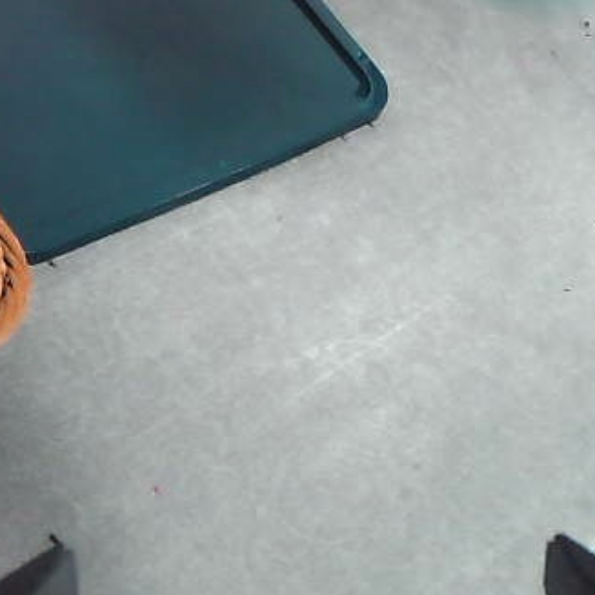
(1) Hit the dark tray at [108, 77] from its left side, as seen in the image: would it move toward the picture's middle?
[A] yes
[B] no
Solution: [A] yes
(2) To fix the centring error on the dark tray at [108, 77], should the camera be rotated left or right?
[A] right
[B] left
Solution: [B] left
